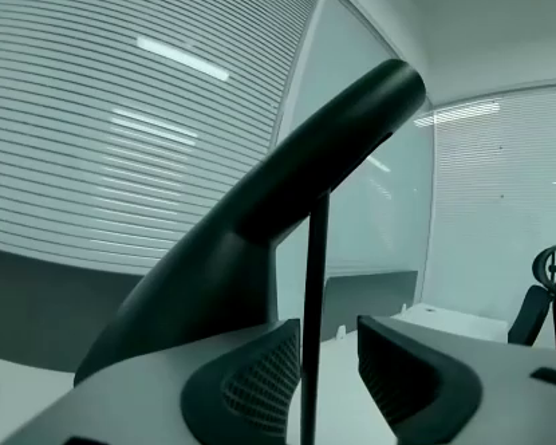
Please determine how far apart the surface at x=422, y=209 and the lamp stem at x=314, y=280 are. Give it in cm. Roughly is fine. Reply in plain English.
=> In the real scene, the surface at x=422, y=209 and the lamp stem at x=314, y=280 are separated by 132 centimetres, point to point.
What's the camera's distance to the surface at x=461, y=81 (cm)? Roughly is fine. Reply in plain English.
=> The camera's distance to the surface at x=461, y=81 comes out to 93 centimetres.
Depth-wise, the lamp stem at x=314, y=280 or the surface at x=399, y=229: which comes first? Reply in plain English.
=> Depth-wise, of the lamp stem at x=314, y=280 and the surface at x=399, y=229, the nearer is the lamp stem at x=314, y=280.
